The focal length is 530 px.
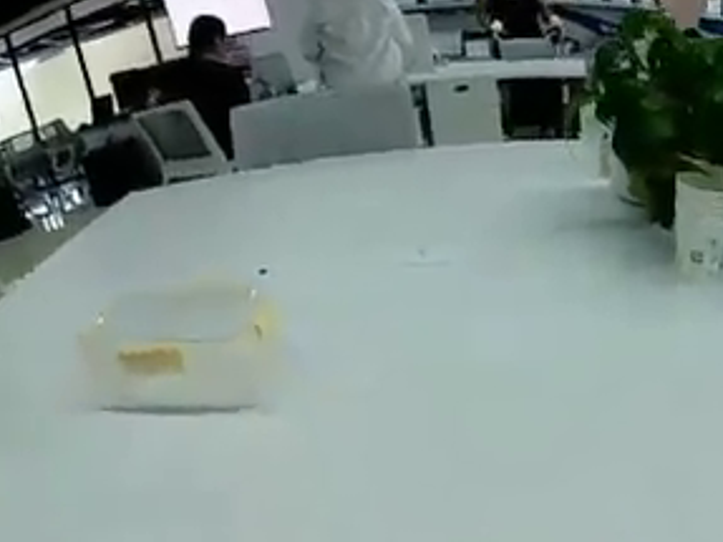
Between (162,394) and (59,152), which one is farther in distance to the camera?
(59,152)

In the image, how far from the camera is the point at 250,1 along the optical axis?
2.882m

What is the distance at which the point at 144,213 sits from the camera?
3.540ft

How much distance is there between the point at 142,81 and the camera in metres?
4.574

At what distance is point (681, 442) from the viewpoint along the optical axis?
1.098ft

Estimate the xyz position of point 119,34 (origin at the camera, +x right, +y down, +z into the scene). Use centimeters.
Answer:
(-241.6, -263.6, 486.1)

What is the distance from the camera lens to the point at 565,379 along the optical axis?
0.422 m

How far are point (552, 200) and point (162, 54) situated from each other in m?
5.276

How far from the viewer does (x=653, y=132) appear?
532mm

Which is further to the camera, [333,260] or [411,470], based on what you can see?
[333,260]

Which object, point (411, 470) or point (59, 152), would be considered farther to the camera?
point (59, 152)

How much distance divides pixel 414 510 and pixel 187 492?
6.54 inches

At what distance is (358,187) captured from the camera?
0.985 metres

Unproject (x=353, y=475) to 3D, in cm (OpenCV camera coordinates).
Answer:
(-0.2, 14.3, 35.5)

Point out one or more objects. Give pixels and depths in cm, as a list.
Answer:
- yellow latches (154, 359): 42.1 cm

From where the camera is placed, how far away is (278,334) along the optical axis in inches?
21.36

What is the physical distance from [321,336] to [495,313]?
17.9 cm

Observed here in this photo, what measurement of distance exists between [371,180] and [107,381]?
0.694 m
